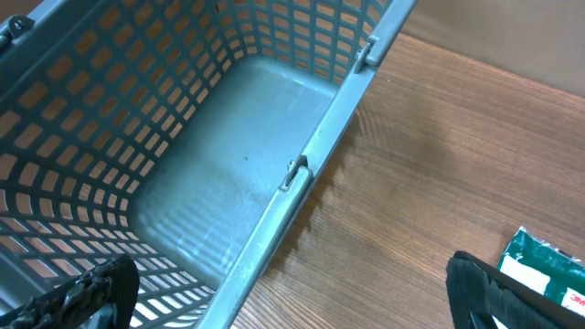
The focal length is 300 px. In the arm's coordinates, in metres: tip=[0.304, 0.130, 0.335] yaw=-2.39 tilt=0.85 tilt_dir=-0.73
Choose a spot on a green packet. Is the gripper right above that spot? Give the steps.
Green packet: pixel (535, 261)
Going straight down, the gripper lands at: (316, 283)
Gap right in the image: about 0.293 m
Gap up in the image: about 0.029 m
Image right, in the arm's axes = (cos(yaw), sin(yaw)) = (cos(-2.39), sin(-2.39)) = (-0.731, -0.683)
Image up, in the arm's axes = (-sin(yaw), cos(yaw)) = (0.683, -0.731)
Move = gap right * image right + gap up * image up = 0.293 * (-0.731, -0.683) + 0.029 * (0.683, -0.731) = (-0.194, -0.221) m
New position = tip + move = (0.304, 0.130) + (-0.194, -0.221) = (0.110, -0.091) m
Length of the move = sqrt((-0.194)^2 + (-0.221)^2) = 0.294 m
Lined up (within 0.02 m)? 0.294 >= 0.02, so no
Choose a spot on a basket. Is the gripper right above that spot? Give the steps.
Basket: pixel (179, 100)
Going straight down, the gripper lands at: (316, 283)
Gap right in the image: about -0.198 m
Gap up in the image: about 0.251 m
Image right, in the arm's axes = (cos(yaw), sin(yaw)) = (cos(-2.39), sin(-2.39)) = (-0.731, -0.683)
Image up, in the arm's axes = (-sin(yaw), cos(yaw)) = (0.683, -0.731)
Move = gap right * image right + gap up * image up = -0.198 * (-0.731, -0.683) + 0.251 * (0.683, -0.731) = (0.316, -0.048) m
New position = tip + move = (0.304, 0.130) + (0.316, -0.048) = (0.620, 0.082) m
Length of the move = sqrt(0.316^2 + (-0.048)^2) = 0.320 m
Lined up (within 0.02 m)? 0.320 >= 0.02, so no
